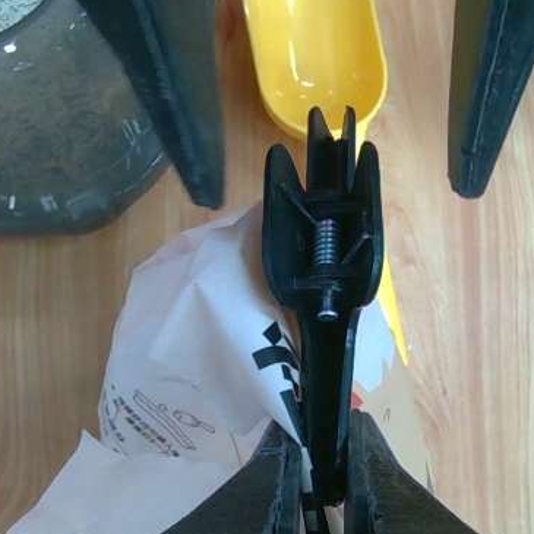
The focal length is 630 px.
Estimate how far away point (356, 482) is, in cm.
10.4
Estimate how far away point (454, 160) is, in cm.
12.7
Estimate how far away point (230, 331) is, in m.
0.121
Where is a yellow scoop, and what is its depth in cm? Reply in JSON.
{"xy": [318, 53], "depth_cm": 29.6}
